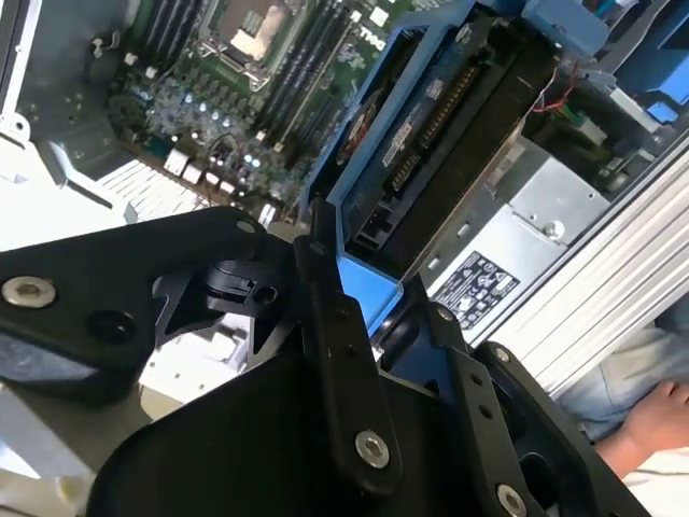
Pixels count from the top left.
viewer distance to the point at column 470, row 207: 14.0 inches
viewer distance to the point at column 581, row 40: 4.3 inches
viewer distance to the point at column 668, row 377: 31.0 inches
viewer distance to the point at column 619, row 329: 22.3 inches
